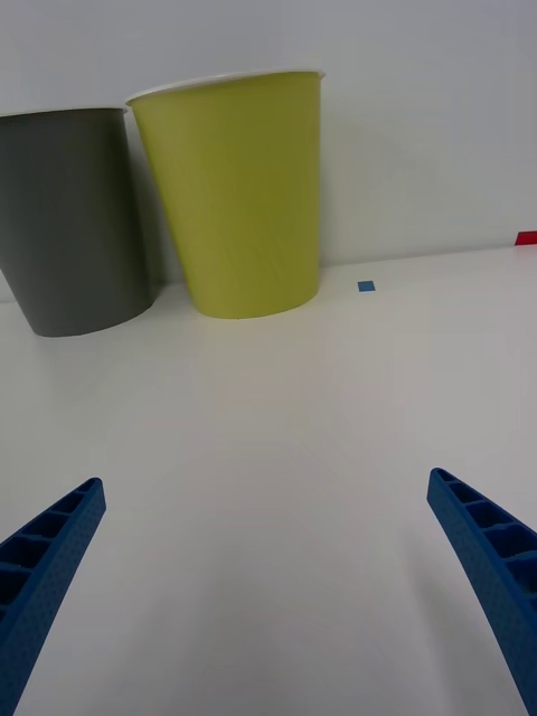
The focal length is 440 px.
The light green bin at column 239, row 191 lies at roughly 42 cm from the camera.
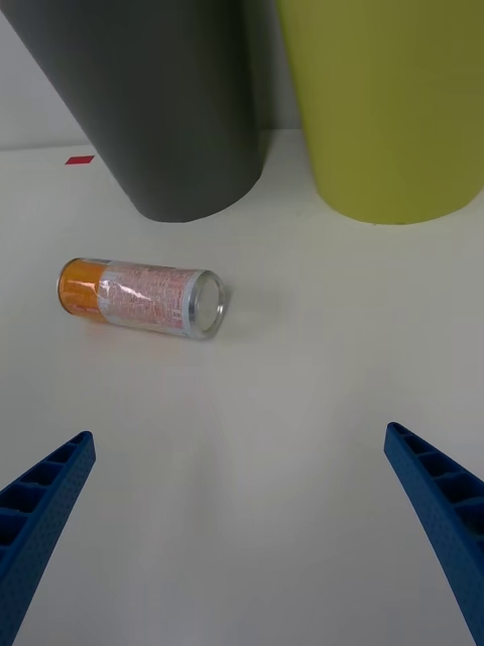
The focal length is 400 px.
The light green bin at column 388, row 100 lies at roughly 25 cm from the camera.
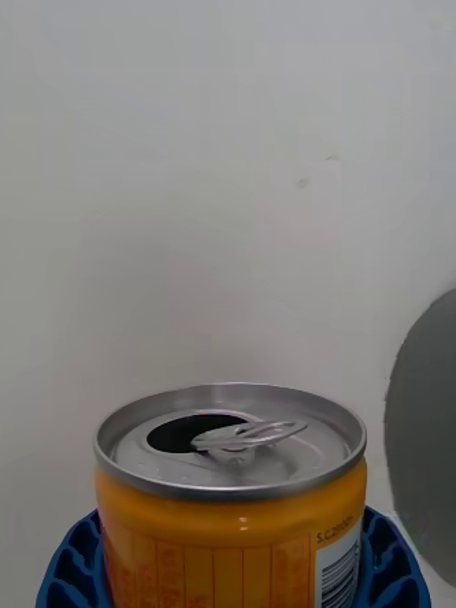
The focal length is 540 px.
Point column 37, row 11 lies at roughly 21 cm from the camera.
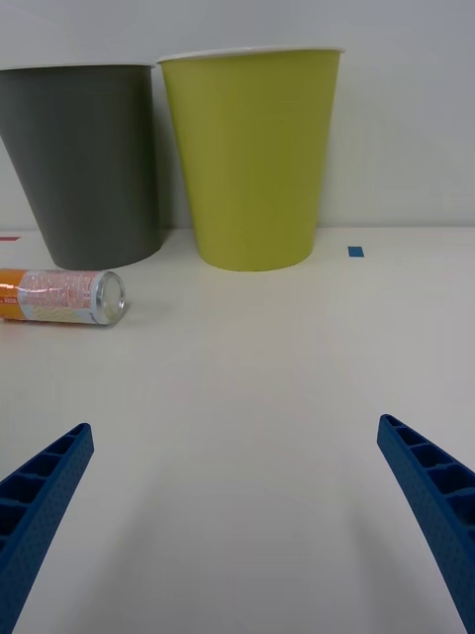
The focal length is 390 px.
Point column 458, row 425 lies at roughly 26 cm from the camera.
